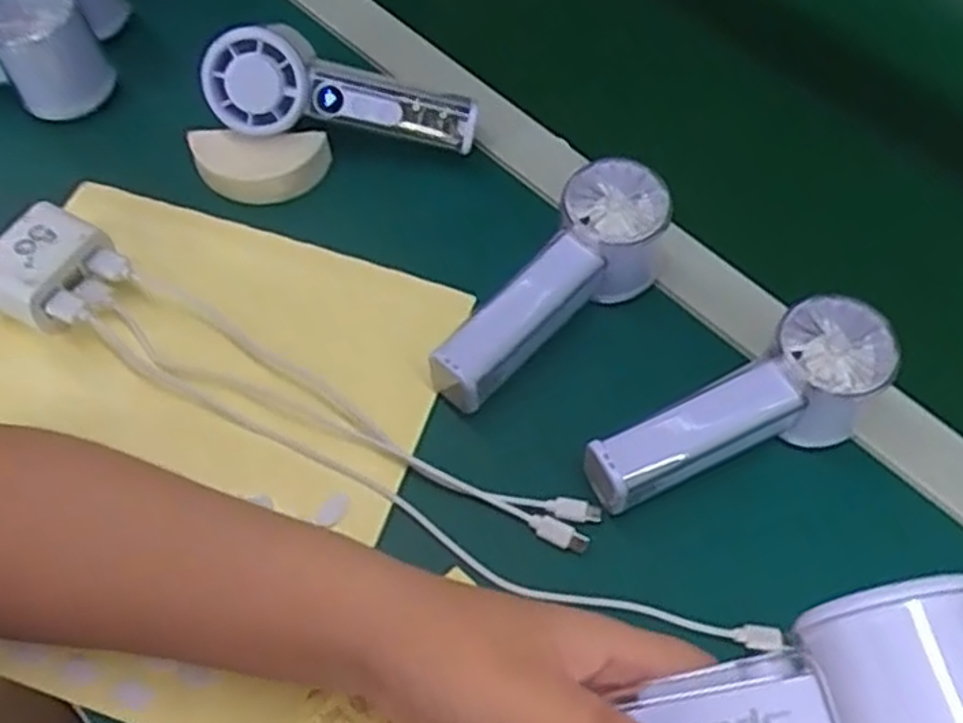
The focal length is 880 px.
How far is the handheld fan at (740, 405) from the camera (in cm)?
42.0
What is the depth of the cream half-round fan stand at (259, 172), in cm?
51.4
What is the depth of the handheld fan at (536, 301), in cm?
46.0
